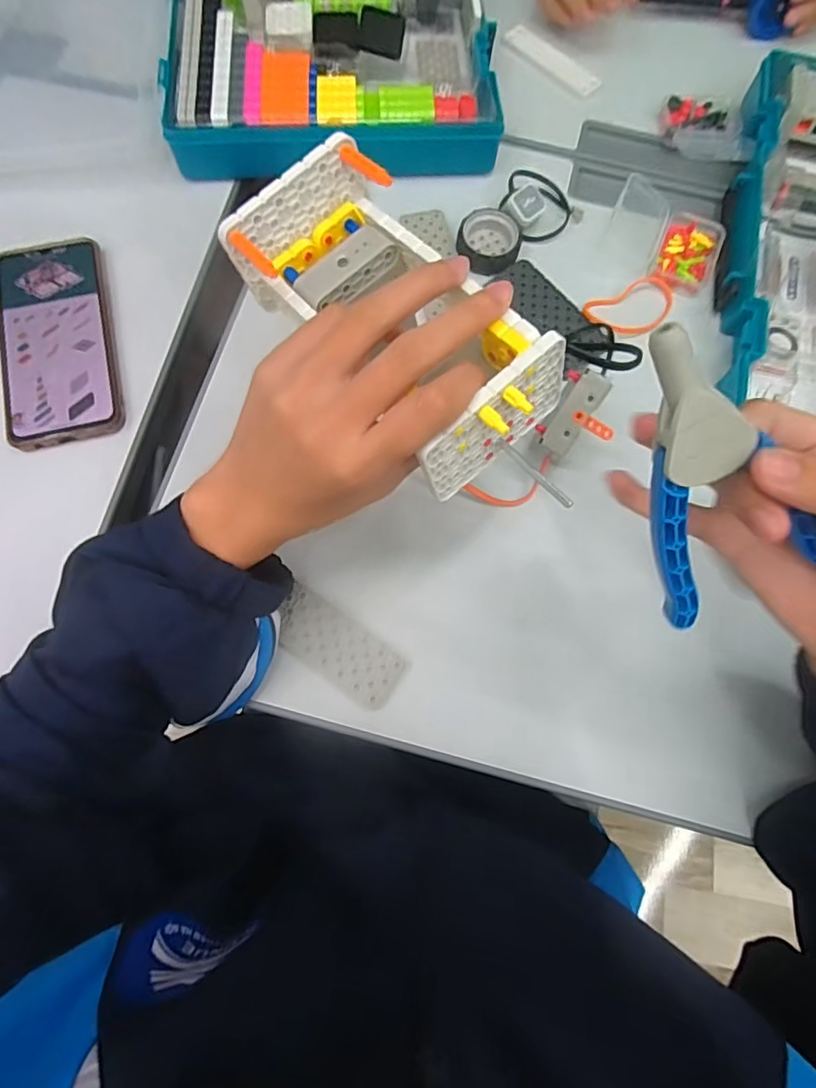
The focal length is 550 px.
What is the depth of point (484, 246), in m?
0.415
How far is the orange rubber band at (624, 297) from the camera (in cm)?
42.0
